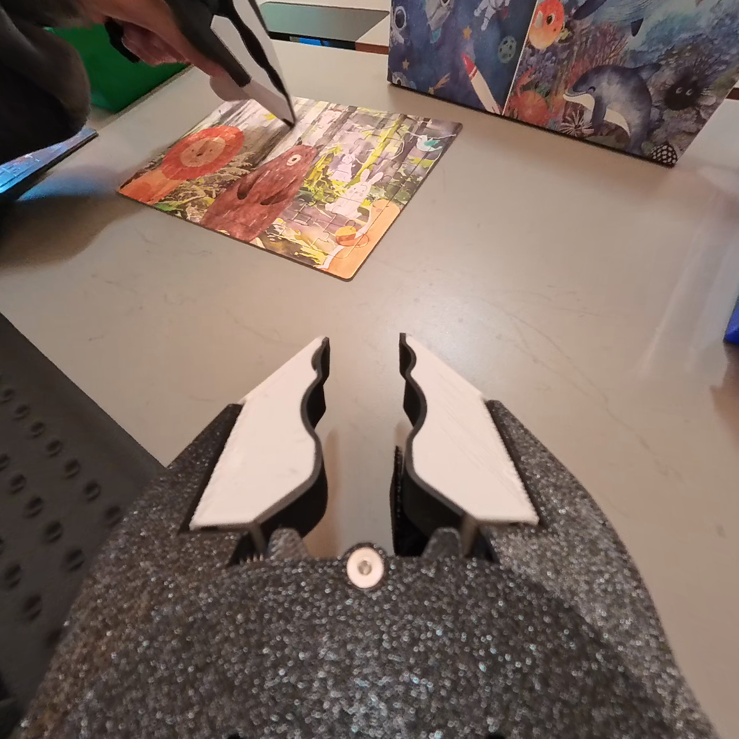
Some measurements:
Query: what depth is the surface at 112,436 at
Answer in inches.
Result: 8
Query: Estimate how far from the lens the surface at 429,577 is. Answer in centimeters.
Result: 5
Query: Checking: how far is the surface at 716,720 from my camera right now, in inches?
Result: 5
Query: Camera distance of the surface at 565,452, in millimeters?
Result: 165
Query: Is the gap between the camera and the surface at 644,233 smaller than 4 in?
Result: No.
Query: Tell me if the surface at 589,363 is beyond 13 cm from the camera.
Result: Yes.
